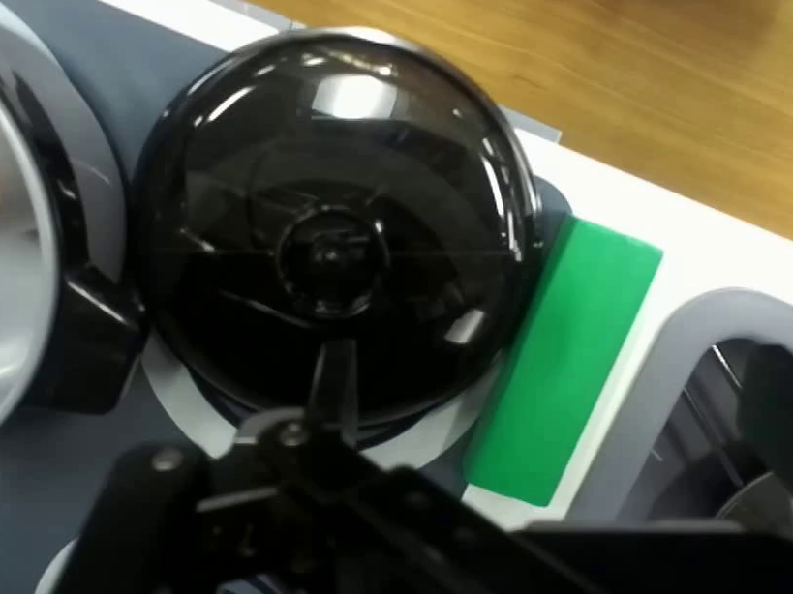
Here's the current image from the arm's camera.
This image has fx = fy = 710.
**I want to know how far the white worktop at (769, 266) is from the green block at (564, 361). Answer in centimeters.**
Approx. 7.3 cm

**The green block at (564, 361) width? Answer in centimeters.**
Approx. 2.9 cm

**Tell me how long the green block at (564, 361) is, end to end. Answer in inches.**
Approx. 3.5 in

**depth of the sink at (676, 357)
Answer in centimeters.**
Approx. 22.9 cm

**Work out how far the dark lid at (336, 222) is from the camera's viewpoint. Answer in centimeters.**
Approx. 20.3 cm

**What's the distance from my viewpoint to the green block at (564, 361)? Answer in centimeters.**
Approx. 21.5 cm

